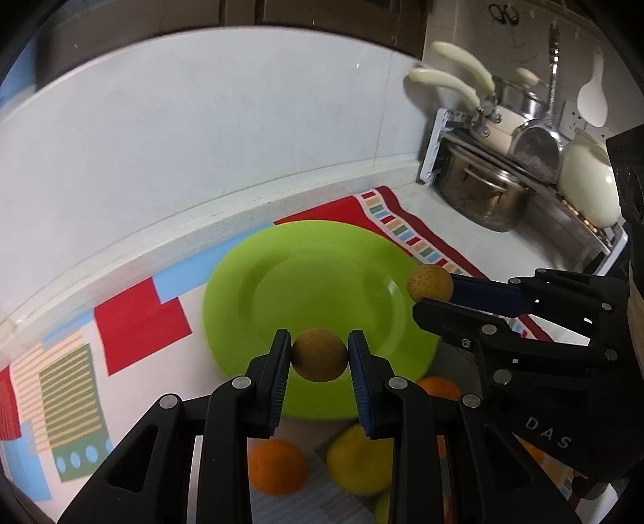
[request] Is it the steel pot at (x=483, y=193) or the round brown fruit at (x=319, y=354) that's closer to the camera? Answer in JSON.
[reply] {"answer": "round brown fruit"}
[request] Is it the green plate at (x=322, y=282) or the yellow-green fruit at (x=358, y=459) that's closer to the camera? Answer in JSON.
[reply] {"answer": "yellow-green fruit"}
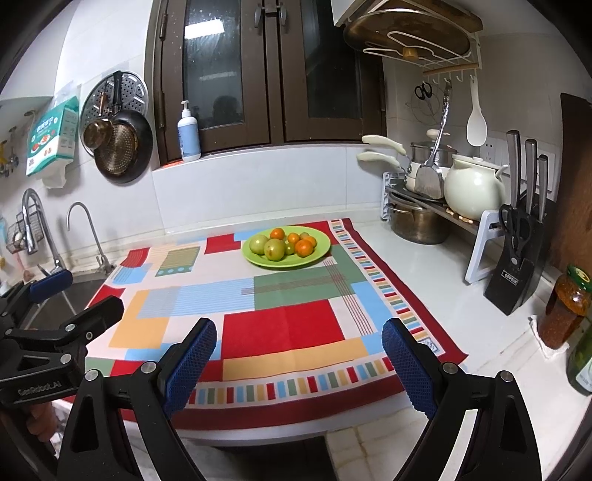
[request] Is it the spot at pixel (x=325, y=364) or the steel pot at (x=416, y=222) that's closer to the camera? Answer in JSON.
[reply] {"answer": "spot at pixel (x=325, y=364)"}
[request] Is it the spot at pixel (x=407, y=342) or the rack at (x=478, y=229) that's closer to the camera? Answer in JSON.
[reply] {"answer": "spot at pixel (x=407, y=342)"}
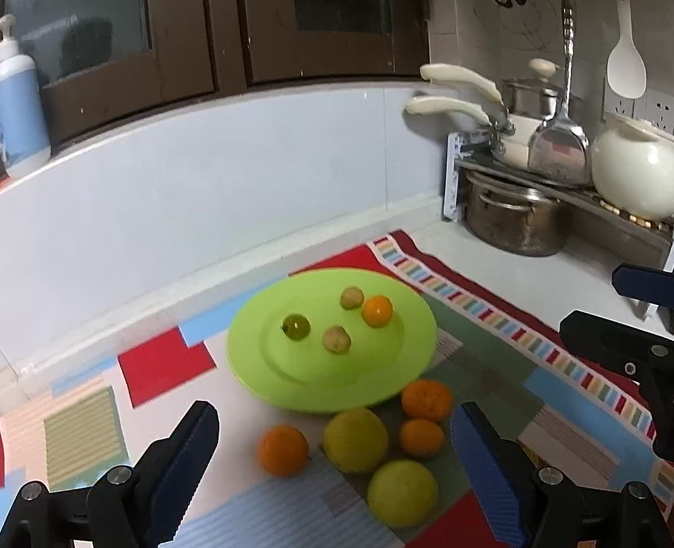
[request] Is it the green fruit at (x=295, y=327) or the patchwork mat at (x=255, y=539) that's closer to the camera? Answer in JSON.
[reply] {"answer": "patchwork mat"}
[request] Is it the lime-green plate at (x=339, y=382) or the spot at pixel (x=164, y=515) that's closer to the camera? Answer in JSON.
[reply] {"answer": "spot at pixel (x=164, y=515)"}
